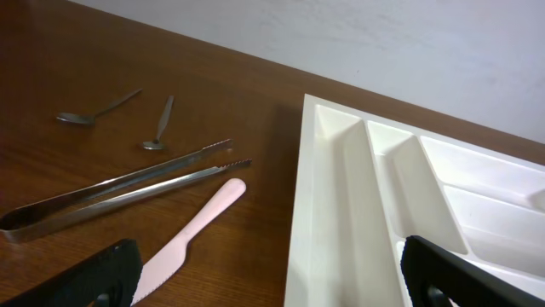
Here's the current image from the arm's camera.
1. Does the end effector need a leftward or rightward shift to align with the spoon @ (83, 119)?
Left
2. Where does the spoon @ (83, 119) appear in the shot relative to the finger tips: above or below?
Above
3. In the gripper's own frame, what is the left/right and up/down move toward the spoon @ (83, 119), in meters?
Left 0.225 m, down 0.034 m
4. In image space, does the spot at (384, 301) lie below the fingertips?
Yes
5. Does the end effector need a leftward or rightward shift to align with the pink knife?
Left
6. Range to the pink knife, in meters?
0.223 m
